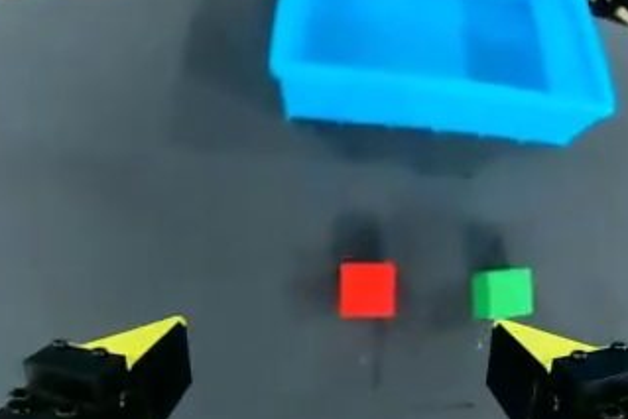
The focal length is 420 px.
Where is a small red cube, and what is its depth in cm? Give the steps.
Location: (367, 286)
Opposite edges: (337, 291), (394, 291)
Apparent span = 394 - 337 = 57 px
Physical span ≈ 3.3 cm
Distance from the camera = focal length * physical span / apparent span = 420 * 3.3 / 57 = 24.3 cm
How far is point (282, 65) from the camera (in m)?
0.23
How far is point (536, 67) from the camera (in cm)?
32.3
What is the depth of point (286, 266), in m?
0.26
